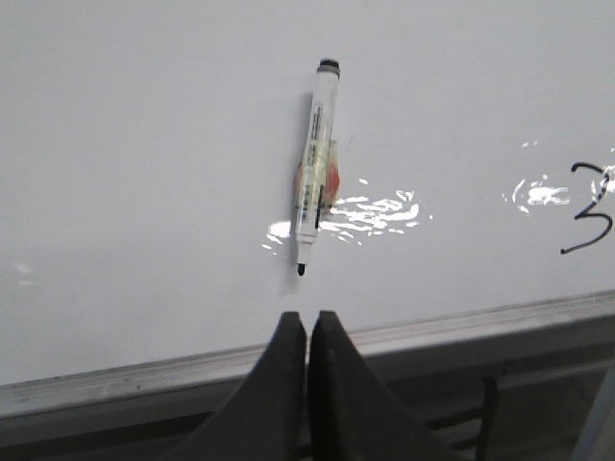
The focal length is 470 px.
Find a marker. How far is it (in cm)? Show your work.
Location: (314, 162)
Edge pixels: (300, 275), (328, 59)
Apparent span = sqrt((328 - 300)^2 + (275 - 59)^2) = 218 px
True span ≈ 13.7 cm
Distance = focal length * true span / apparent span = 470 * 13.7 / 218 = 29.5 cm
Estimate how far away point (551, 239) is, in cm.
34.7
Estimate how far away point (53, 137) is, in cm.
29.7
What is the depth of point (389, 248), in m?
0.327
